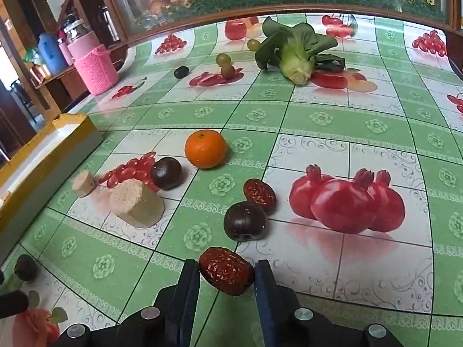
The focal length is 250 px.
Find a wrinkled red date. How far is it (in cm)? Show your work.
Location: (224, 269)
Opposite edges: (202, 253), (247, 287)
Size in the image = sqrt((247 - 202)^2 + (287 - 253)^2) = 56 px
Actual size ≈ 2.8 cm
Depth = focal length * actual size / size in the image = 250 * 2.8 / 56 = 12.5 cm
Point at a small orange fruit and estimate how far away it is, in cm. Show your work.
Location: (206, 147)
Opposite edges: (184, 148), (227, 148)
Size in the image = 227 - 184 = 43 px
Actual size ≈ 3.6 cm
Depth = focal length * actual size / size in the image = 250 * 3.6 / 43 = 20.9 cm
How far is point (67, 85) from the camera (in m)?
1.37
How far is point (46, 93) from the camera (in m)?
1.60
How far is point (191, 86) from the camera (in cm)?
34.4
